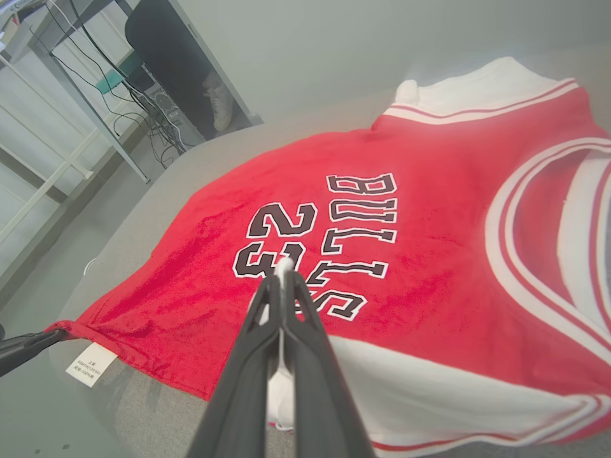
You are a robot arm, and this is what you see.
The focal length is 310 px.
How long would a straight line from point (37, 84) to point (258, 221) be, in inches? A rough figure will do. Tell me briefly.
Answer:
The segment joining point (37, 84) and point (258, 221) has a length of 76 inches.
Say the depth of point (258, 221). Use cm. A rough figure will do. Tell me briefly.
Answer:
Point (258, 221) lies at roughly 33 centimetres from the camera.
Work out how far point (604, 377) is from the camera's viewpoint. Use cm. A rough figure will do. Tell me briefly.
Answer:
Along the camera's viewing axis, point (604, 377) is 14 centimetres out.
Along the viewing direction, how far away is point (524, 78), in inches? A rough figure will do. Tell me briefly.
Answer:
The range from the camera to point (524, 78) is 12 inches.
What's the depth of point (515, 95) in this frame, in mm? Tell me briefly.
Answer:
From where the picture was taken, point (515, 95) is about 289 millimetres away.
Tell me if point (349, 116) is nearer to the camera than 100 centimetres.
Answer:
yes
